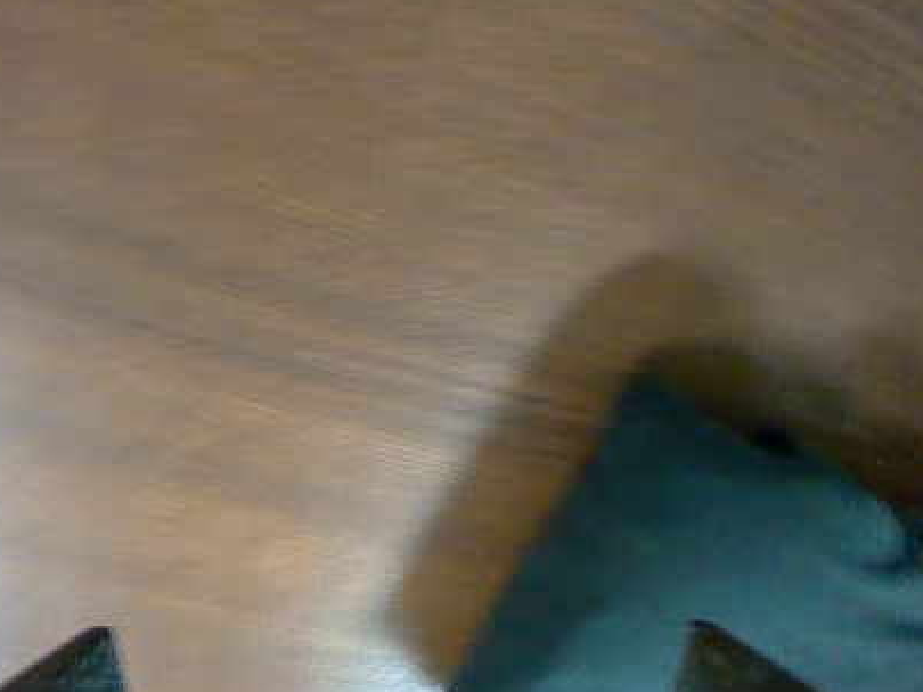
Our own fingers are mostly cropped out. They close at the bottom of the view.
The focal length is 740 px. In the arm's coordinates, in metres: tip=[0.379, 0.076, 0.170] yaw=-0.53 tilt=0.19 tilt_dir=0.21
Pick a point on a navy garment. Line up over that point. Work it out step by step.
Navy garment: pixel (912, 608)
Where the gripper would land: (330, 334)
Offset right in the image ≈ 0.231 m
Offset up in the image ≈ -0.111 m
Image right, in the arm's axes = (cos(yaw), sin(yaw)) = (cos(-0.53), sin(-0.53)) = (0.863, -0.506)
Image up, in the arm's axes = (-sin(yaw), cos(yaw)) = (0.506, 0.863)
Move = offset right * image right + offset up * image up = 0.231 * (0.863, -0.506) + (-0.111) * (0.506, 0.863) = (0.143, -0.213) m
Target = tip + move = (0.379, 0.076) + (0.143, -0.213) = (0.522, -0.137) m
Length of the move = sqrt(0.143^2 + (-0.213)^2) = 0.257 m
Lined up before moving (within 0.02 m)? 0.257 >= 0.02, so no
